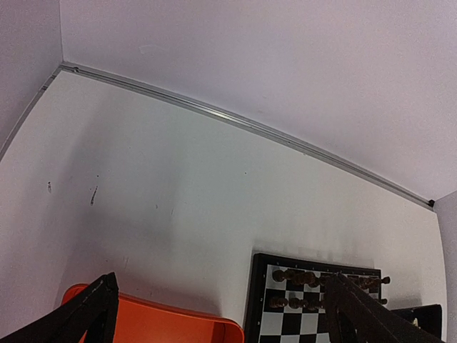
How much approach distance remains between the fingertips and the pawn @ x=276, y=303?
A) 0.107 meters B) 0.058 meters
A)
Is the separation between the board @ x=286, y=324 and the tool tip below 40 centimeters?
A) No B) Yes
B)
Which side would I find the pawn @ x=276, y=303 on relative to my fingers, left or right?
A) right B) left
A)
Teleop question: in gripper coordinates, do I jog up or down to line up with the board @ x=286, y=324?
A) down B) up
A)
